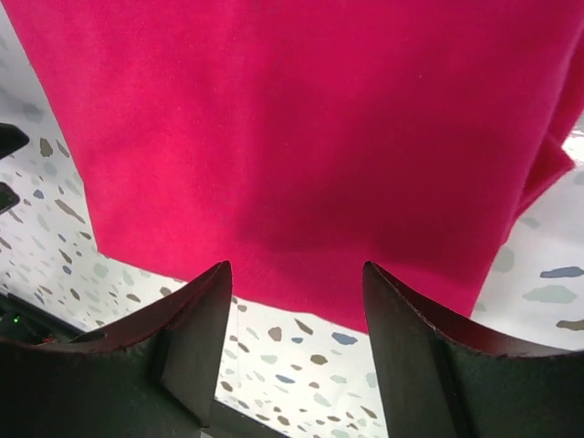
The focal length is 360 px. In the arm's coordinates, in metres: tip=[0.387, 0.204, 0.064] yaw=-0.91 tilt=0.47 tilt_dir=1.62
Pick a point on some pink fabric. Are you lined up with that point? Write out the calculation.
Pink fabric: pixel (298, 140)
Where the gripper would land: (310, 245)
Gap right in the image ≈ -0.005 m
Gap up in the image ≈ 0.048 m
Image right, in the arm's axes = (cos(yaw), sin(yaw)) = (cos(-0.91), sin(-0.91)) = (0.614, -0.790)
Image up, in the arm's axes = (-sin(yaw), cos(yaw)) = (0.790, 0.614)
Move = gap right × image right + gap up × image up = -0.005 × (0.614, -0.790) + 0.048 × (0.790, 0.614) = (0.035, 0.033) m
Goal = tip + move = (0.387, 0.204) + (0.035, 0.033) = (0.422, 0.237) m
Distance to move = √(0.035² + 0.033²) = 0.048 m
Lined up (within 0.02 m)? 0.048 ≥ 0.02, so no
